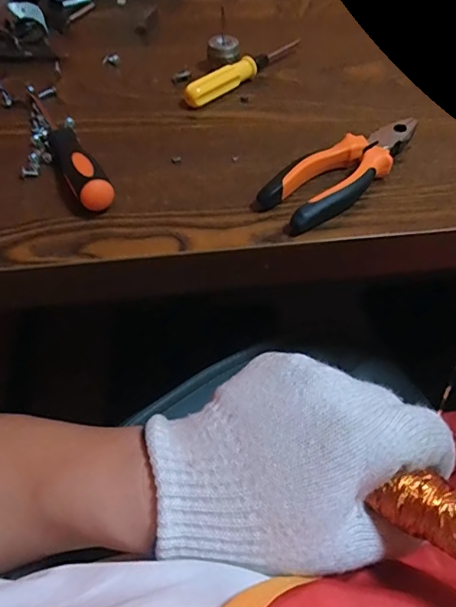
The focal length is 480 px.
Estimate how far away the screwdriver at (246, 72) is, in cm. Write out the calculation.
Edges: (184, 101), (300, 40)
Physical size across the line of sight ~ 12.6 cm
Size in pixels = sqrt((300 - 184)**2 + (101 - 40)**2) = 131 px
Depth = focal length * physical size / size in pixels = 480 * 12.6 / 131 = 46.2 cm
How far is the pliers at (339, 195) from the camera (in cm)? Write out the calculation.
Edges: (255, 210), (417, 124)
Physical size across the line of sight ~ 13.7 cm
Size in pixels = sqrt((417 - 255)**2 + (210 - 124)**2) = 183 px
Depth = focal length * physical size / size in pixels = 480 * 13.7 / 183 = 35.9 cm
